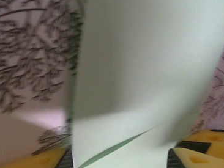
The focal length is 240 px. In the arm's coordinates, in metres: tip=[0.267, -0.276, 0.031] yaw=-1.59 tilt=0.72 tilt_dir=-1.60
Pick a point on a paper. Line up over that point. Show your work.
Paper: at (163, 35)
Where the gripper would land: (95, 137)
Error right in the picture ≈ 0.039 m
Error up in the picture ≈ 0.039 m
Picture right, in the arm's axes = (cos(yaw), sin(yaw)) = (cos(-1.59), sin(-1.59)) = (-0.019, -1.000)
Picture up, in the arm's axes = (-sin(yaw), cos(yaw)) = (1.000, -0.019)
Move = error right × picture right + error up × picture up = 0.039 × (-0.019, -1.000) + 0.039 × (1.000, -0.019) = (0.038, -0.040) m
Goal = tip + move = (0.267, -0.276) + (0.038, -0.040) = (0.305, -0.316) m
Distance to move = √(0.038² + (-0.040)²) = 0.055 m
Lined up before moving (within 0.02 m)? 0.055 ≥ 0.02, so no
